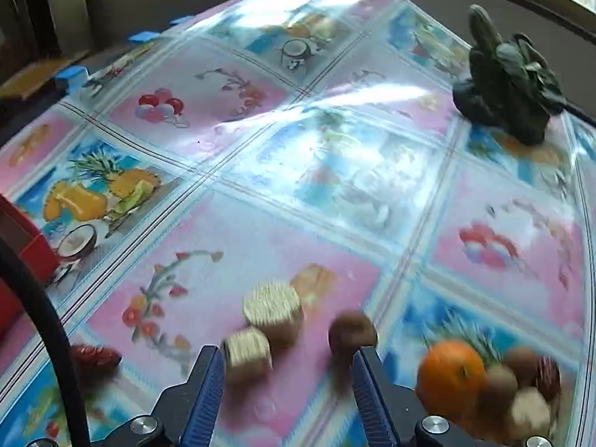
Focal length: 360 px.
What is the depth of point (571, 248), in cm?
21.7
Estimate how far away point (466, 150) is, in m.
0.28
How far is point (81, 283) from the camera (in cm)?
19.4
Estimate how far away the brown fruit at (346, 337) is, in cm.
16.9
